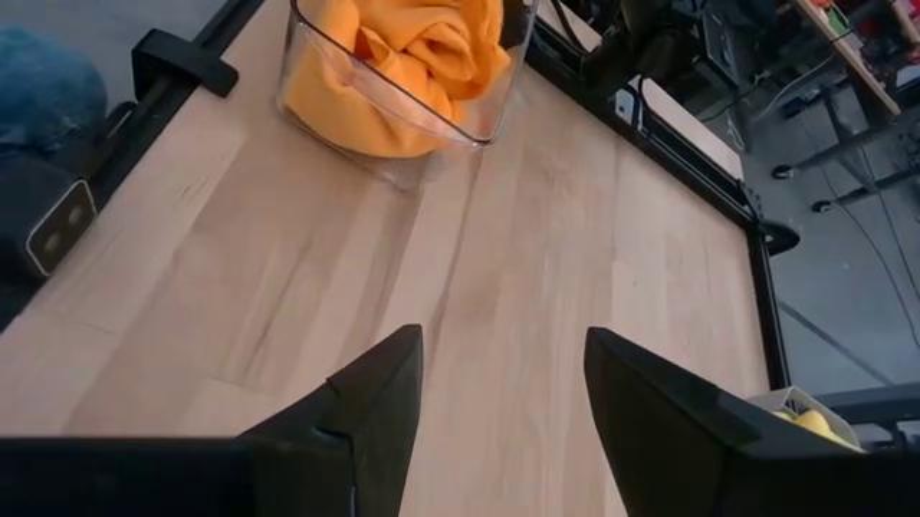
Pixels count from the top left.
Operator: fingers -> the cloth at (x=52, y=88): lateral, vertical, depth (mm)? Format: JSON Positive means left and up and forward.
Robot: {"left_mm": 248, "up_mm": 56, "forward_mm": 190}
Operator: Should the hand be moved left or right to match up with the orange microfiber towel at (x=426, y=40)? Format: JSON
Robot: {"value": "left"}
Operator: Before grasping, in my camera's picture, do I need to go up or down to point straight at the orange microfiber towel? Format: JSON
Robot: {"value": "up"}
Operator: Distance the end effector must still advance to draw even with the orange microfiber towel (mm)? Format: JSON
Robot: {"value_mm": 309}
